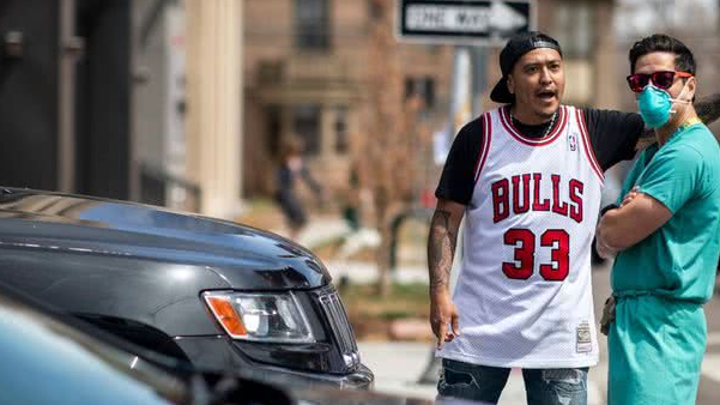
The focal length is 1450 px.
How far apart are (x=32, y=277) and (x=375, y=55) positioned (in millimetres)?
12048

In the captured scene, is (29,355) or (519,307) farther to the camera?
(519,307)

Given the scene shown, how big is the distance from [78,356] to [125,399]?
8.8 inches

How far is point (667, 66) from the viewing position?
501cm

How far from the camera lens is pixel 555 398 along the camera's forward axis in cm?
524

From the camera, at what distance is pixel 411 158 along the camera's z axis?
17.1 m

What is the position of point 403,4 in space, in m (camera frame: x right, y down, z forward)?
(0.30, -1.37, 10.00)

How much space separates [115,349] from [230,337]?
5.66ft

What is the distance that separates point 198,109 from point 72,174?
12.3 m

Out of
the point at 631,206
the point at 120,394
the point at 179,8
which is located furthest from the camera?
the point at 179,8

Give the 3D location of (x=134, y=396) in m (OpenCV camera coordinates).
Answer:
(-0.48, 0.42, 3.12)

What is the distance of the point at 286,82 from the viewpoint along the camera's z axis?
46540mm

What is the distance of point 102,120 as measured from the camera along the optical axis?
17.9m

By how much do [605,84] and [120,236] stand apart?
45779mm

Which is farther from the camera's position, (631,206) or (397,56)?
(397,56)

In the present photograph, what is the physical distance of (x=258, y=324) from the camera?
5303 mm

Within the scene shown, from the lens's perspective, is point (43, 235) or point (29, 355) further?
point (43, 235)

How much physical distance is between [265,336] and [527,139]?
1203mm

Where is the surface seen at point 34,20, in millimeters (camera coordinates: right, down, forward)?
(-3322, -1851, 14824)

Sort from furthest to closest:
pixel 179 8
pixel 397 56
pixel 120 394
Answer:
pixel 179 8, pixel 397 56, pixel 120 394

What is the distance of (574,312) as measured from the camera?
17.3ft

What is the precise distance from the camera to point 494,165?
5.30 meters

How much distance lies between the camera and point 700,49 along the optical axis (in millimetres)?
68684
